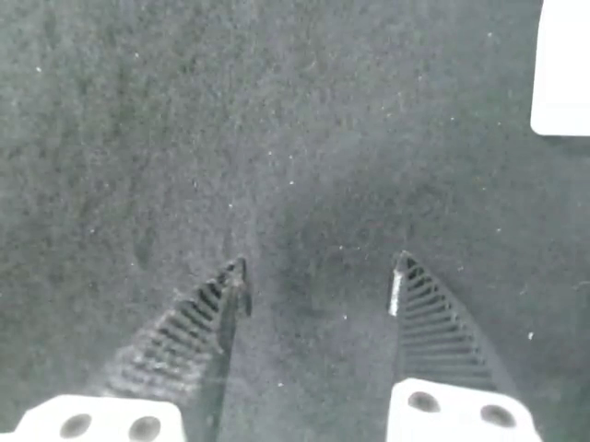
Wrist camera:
Depth reading at point [235, 15]?
A: 5.9 centimetres B: 12.9 centimetres C: 28.1 centimetres
-> B
Find the distance between point [357, 415] and point [439, 192].
A: 7.7 centimetres B: 5.4 centimetres
-> A
Looking at this photo, what's the depth of point [357, 415]?
A: 26.7 centimetres B: 3.7 centimetres C: 13.8 centimetres D: 7.2 centimetres
-> C
